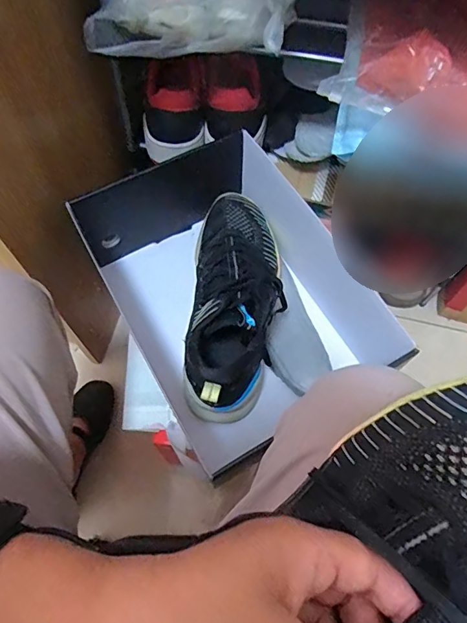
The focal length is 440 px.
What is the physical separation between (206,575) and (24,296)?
258 mm

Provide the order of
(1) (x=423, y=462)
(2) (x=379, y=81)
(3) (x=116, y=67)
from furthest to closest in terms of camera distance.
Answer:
(3) (x=116, y=67)
(2) (x=379, y=81)
(1) (x=423, y=462)

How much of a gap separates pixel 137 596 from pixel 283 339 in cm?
41.0

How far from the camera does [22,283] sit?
0.342 meters

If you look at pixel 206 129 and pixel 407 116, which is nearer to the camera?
pixel 407 116

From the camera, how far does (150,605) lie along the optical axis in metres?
0.152

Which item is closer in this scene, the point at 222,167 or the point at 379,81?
the point at 379,81

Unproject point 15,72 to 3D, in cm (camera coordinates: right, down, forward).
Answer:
(-23.0, -25.2, 46.1)

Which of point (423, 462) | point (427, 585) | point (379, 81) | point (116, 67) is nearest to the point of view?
point (427, 585)

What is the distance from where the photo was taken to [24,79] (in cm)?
47.5

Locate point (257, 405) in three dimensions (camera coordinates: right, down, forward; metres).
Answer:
(0.028, 0.113, 0.521)

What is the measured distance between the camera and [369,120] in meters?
0.468

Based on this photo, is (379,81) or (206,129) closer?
(379,81)

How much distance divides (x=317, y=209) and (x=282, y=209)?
107mm

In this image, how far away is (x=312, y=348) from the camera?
0.563 m

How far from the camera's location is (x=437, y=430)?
208mm

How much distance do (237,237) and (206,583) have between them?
0.415 meters

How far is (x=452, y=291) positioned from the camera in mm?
762

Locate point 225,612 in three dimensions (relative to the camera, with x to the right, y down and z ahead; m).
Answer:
(-0.003, 0.108, 0.156)

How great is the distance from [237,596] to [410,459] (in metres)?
0.102

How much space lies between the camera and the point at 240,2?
17.17 inches

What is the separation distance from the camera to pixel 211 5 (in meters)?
0.435

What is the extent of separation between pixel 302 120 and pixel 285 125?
1.26 inches
